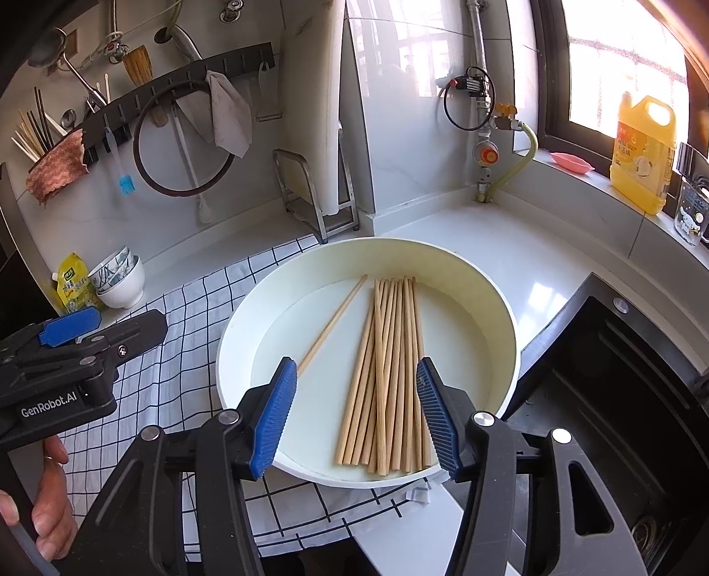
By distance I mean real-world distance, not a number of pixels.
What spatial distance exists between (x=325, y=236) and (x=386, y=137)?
0.692 ft

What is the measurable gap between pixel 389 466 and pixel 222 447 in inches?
6.91

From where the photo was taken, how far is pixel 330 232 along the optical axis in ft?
1.651

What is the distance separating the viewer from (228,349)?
25.2 centimetres

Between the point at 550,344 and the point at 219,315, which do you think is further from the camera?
the point at 219,315

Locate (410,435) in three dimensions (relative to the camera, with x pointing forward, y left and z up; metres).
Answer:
(0.203, -0.047, -0.123)

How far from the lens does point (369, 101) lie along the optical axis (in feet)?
1.193

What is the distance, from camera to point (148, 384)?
0.303 metres

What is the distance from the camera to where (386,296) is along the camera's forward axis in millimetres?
337

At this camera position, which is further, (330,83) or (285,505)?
(330,83)

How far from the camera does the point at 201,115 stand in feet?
1.357

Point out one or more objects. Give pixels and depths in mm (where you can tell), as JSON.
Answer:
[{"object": "wall holder", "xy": [58, 167]}, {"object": "white basin", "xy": [494, 309], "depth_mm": 256}]

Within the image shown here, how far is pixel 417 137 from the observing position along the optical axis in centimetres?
44.1

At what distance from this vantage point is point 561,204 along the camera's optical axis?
417 mm

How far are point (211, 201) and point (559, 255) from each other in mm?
738

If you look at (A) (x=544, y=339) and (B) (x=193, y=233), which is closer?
(A) (x=544, y=339)

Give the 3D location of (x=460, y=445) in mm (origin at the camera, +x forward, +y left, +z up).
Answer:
(65, -30, -45)

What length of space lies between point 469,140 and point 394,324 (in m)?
0.464
